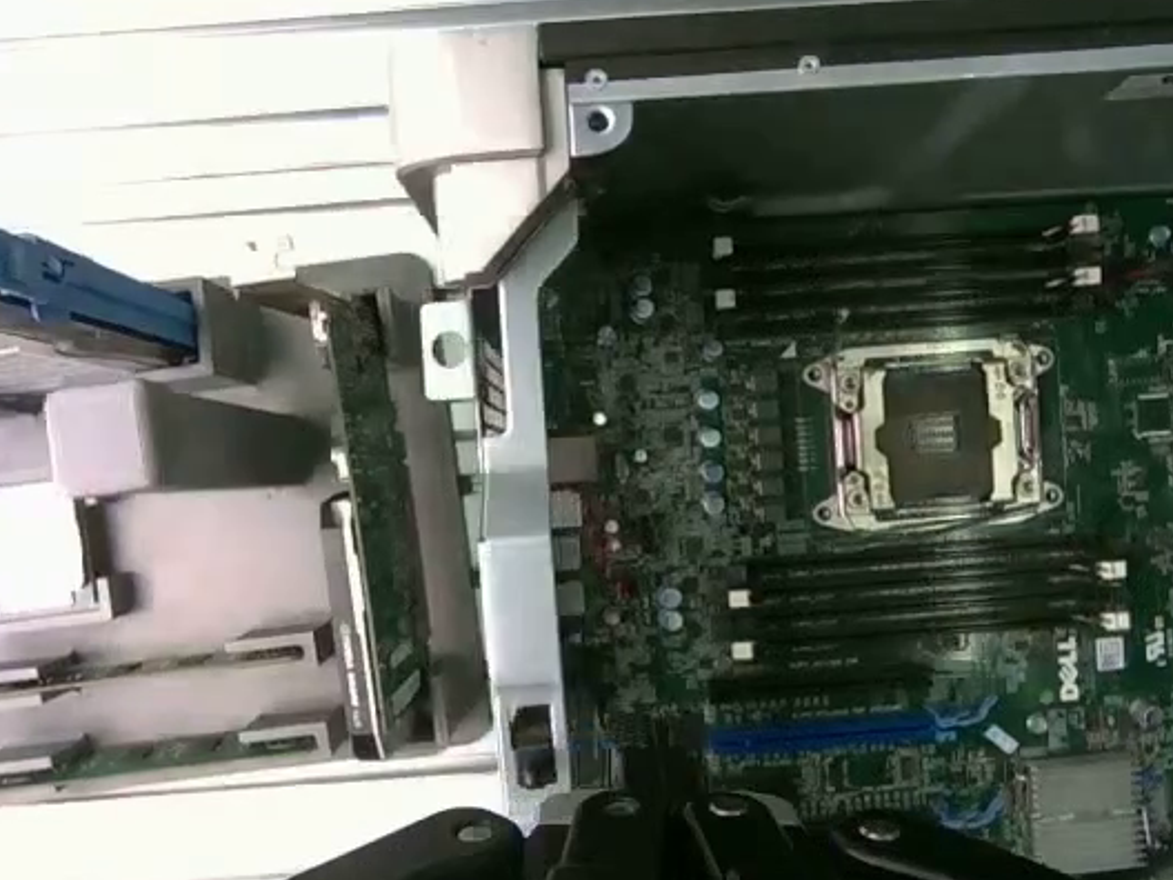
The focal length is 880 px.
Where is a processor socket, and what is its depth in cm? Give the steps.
Pixel: (934, 421)
Opposite edges: (831, 440), (1037, 427)
Apparent size = sqrt((1037 - 831)^2 + (440 - 427)^2) = 206 px
Actual size: about 8.5 cm
Depth = focal length * actual size / apparent size = 880 * 8.5 / 206 = 36.3 cm
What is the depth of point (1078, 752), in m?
0.36
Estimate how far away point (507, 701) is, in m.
0.21
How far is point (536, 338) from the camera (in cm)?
22.2
